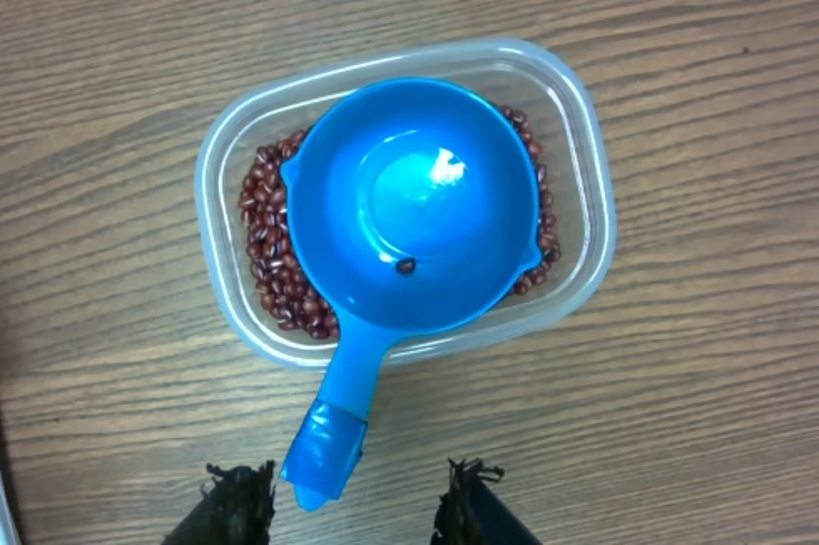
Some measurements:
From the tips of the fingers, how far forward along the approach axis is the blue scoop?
147 millimeters.
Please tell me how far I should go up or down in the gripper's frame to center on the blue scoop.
Up 26 millimeters.
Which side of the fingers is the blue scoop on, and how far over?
Right 17 millimeters.
